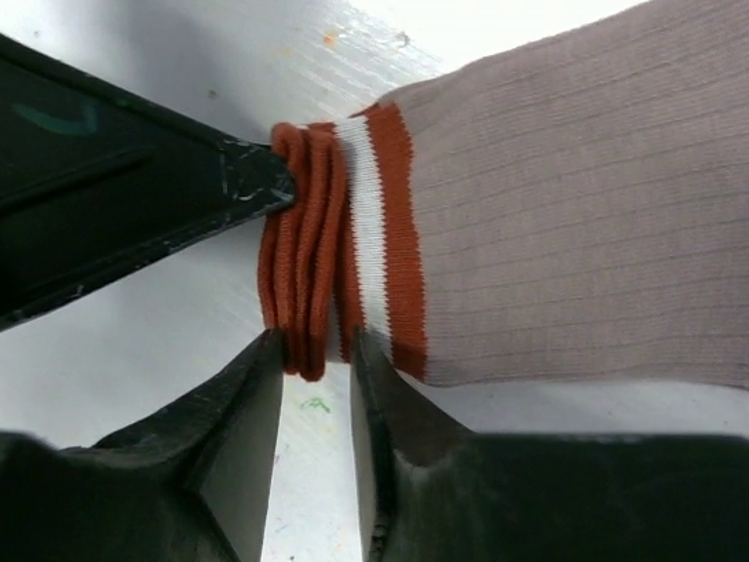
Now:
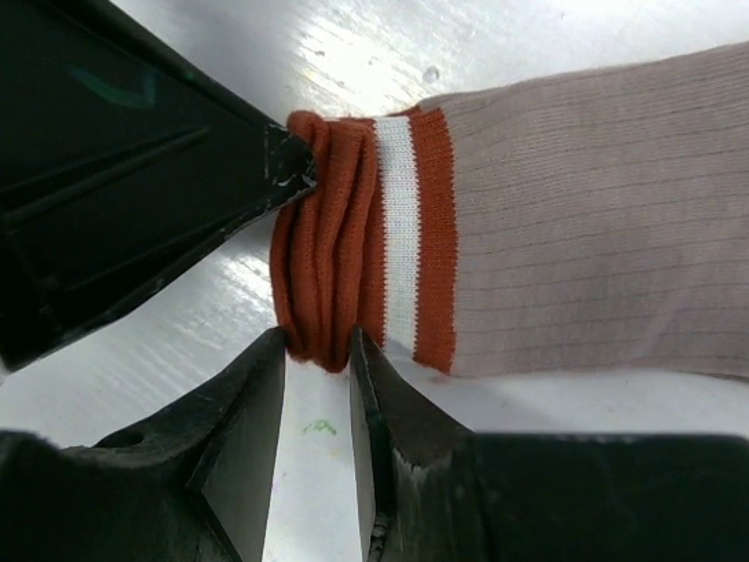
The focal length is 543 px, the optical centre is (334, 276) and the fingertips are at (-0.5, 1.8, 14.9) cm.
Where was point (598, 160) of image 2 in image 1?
[560, 140]
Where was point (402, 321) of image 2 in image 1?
[377, 327]
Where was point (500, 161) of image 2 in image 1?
[451, 153]
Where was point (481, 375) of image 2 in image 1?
[457, 383]
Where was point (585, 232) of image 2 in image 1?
[561, 222]
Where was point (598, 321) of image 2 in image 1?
[583, 324]
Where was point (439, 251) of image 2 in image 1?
[404, 253]
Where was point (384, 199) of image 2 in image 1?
[351, 202]
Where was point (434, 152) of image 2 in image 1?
[393, 149]
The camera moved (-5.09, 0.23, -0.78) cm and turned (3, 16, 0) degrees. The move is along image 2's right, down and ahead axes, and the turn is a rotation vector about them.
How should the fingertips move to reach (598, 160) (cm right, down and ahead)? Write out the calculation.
Same point in image 1: (560, 140)
Lens distortion: small
Corrected for the turn = (560, 140) rotated by (-3, -16, 0) degrees = (395, 178)
Shift in x = 395 − 598 = -203 px
Pixels from centre = 395 − 334 = 61 px
Depth = (focal length × move right − pixels from centre × move ahead) ÷ shift = (543 × (-5.09) − 61 × (-0.78)) ÷ (-203) = (-2763.87 − (-47.58)) ÷ (-203) = -2716.29 ÷ (-203) = 13.4 cm
Right of the camera = (x − centre x) × depth ÷ focal length = (598 − 334) × 13.4 ÷ 543 = 6.5 cm
Down from the camera = (y − centre y) × depth ÷ focal length = (160 − 276) × 13.4 ÷ 543 = -2.9 cm
Offset = (right, down, depth) − fingertips = (6.5, -2.9, 13.4) − (-0.5, 1.8, 14.9) = (7.0, -4.7, -1.5) cm
Between the fingers? no
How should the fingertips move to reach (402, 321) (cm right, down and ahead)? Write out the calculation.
Same point in image 1: (377, 327)
Lens distortion: small
Corrected for the turn = (377, 327) rotated by (-3, -16, 0) degrees = (224, 357)
Shift in x = 224 − 402 = -178 px
Pixels from centre = 224 − 334 = -110 px
Depth = (focal length × move right − pixels from centre × move ahead) ÷ shift = (543 × (-5.09) − (-110) × (-0.78)) ÷ (-178) = (-2763.87 − 85.8) ÷ (-178) = -2849.67 ÷ (-178) = 16.0 cm
Right of the camera = (x − centre x) × depth ÷ focal length = (402 − 334) × 16.0 ÷ 543 = 2.0 cm
Down from the camera = (y − centre y) × depth ÷ focal length = (321 − 276) × 16.0 ÷ 543 = 1.3 cm
Offset = (right, down, depth) − fingertips = (2.0, 1.3, 16.0) − (-0.5, 1.8, 14.9) = (2.5, -0.5, 1.1) cm
Between the fingers? maybe
